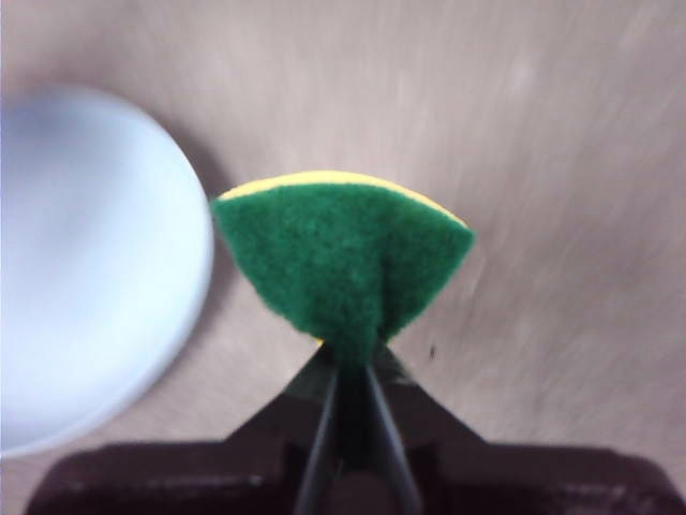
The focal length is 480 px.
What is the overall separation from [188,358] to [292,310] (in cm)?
16.4

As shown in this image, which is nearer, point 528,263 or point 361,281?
point 361,281

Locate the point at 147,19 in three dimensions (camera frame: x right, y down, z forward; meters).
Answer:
(-0.141, -0.163, 0.335)

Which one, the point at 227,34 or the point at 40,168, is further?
the point at 227,34

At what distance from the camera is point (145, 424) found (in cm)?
25.4

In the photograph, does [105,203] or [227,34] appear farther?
[227,34]

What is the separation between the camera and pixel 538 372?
253 mm

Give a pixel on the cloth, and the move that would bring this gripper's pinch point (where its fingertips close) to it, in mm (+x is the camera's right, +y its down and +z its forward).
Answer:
(343, 259), offset (-2, -25, -15)

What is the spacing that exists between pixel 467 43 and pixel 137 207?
9.11 inches

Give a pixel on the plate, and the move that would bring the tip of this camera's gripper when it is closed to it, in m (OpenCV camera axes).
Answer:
(91, 269), offset (-0.146, -0.018, 0.140)

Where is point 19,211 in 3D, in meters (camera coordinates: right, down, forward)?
(-0.196, -0.026, 0.286)

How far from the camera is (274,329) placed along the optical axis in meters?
0.267

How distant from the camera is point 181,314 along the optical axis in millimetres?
258

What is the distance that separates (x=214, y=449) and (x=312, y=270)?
0.066 metres

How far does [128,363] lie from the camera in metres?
0.255

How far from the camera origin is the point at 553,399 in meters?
0.248

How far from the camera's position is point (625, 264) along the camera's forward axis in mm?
267

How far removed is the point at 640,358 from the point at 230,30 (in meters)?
0.319

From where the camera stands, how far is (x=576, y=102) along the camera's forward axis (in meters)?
0.299
